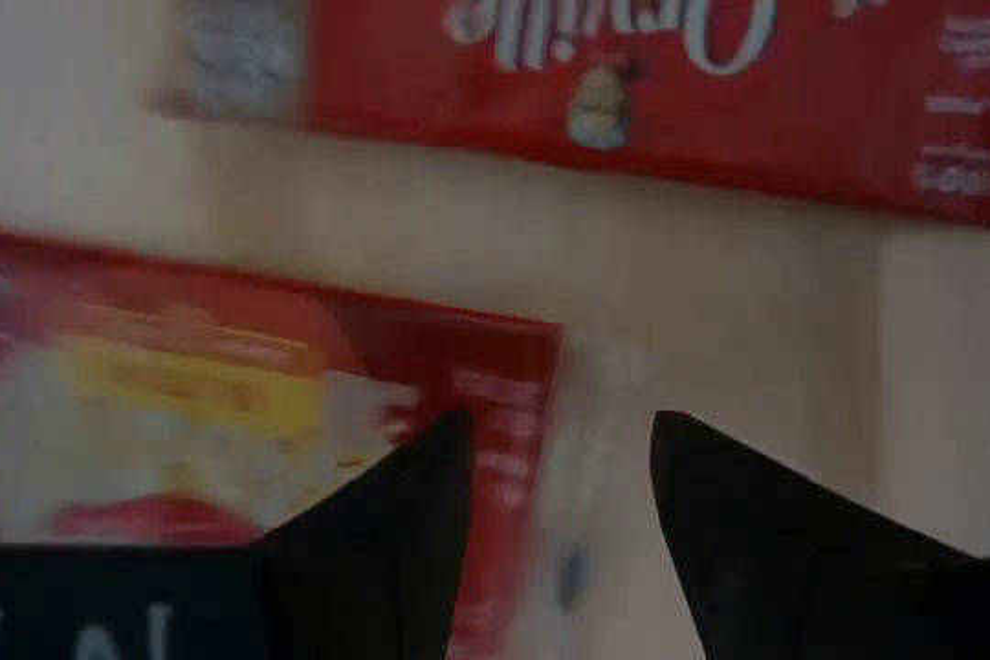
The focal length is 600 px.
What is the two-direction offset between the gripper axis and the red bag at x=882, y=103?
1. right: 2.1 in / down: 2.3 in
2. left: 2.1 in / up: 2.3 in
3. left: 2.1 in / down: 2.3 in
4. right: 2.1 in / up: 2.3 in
4.

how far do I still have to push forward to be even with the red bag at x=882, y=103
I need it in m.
0.015 m

